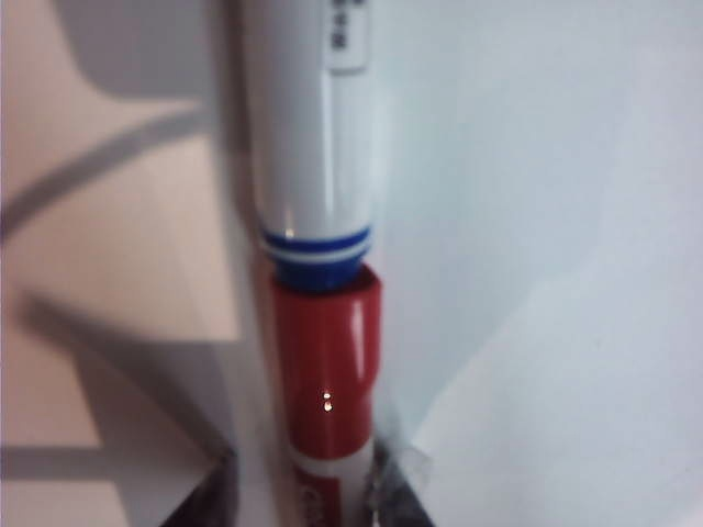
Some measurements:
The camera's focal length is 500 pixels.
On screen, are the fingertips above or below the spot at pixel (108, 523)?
Above.
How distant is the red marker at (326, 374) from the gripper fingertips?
30 mm.
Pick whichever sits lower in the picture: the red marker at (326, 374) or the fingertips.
The fingertips.
